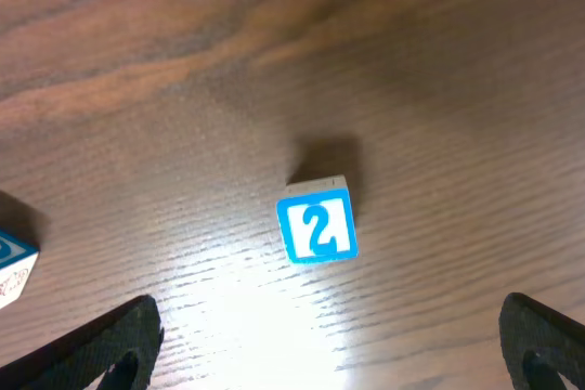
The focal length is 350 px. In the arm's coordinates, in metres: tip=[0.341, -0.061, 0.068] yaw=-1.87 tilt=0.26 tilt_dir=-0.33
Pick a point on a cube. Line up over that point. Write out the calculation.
Cube: at (314, 207)
Going straight down, the gripper lands at: (324, 257)
Error right in the image ≈ -0.003 m
Error up in the image ≈ 0.021 m
Image right, in the arm's axes = (cos(yaw), sin(yaw)) = (cos(-1.87), sin(-1.87)) = (-0.295, -0.956)
Image up, in the arm's axes = (-sin(yaw), cos(yaw)) = (0.956, -0.295)
Move = error right · image right + error up · image up = -0.003 · (-0.295, -0.956) + 0.021 · (0.956, -0.295) = (0.021, -0.003) m
Goal = tip + move = (0.341, -0.061) + (0.021, -0.003) = (0.362, -0.064) m
Distance to move = √(0.021² + (-0.003)²) = 0.021 m
Already lined up (within 0.02 m)? 0.021 ≥ 0.02, so no
